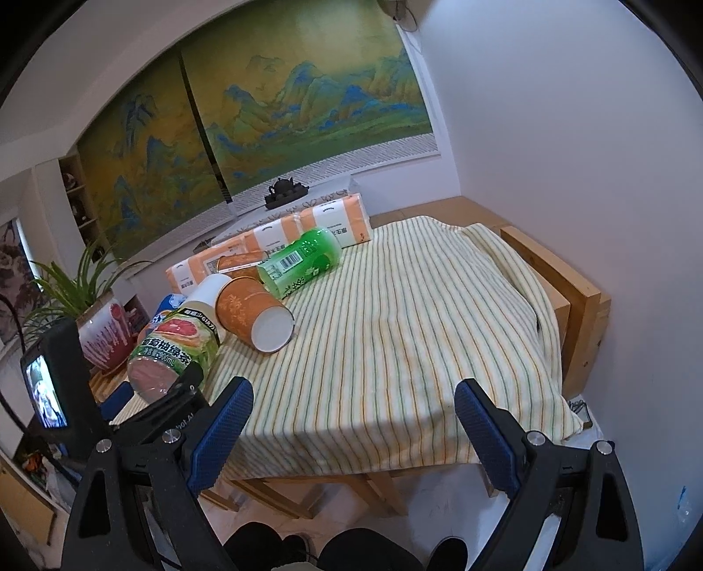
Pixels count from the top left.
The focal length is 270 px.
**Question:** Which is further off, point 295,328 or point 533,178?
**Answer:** point 533,178

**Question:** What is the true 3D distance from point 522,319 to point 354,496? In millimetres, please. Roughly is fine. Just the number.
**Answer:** 843

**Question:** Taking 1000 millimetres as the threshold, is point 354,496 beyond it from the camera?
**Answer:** No

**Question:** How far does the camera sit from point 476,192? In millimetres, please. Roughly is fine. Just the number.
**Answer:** 1423

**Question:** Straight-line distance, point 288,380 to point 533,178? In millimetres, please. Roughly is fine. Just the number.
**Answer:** 1110

